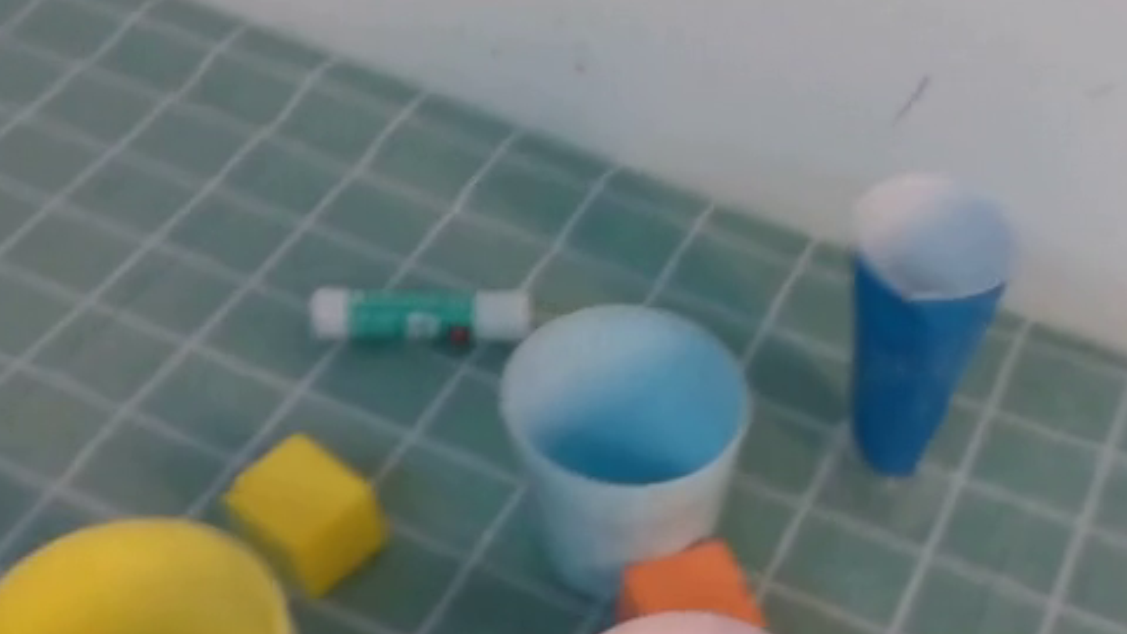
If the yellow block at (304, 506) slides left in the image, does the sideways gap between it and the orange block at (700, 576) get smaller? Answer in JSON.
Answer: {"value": "no"}
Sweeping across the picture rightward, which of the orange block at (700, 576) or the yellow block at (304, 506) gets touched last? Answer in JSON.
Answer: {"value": "the orange block"}
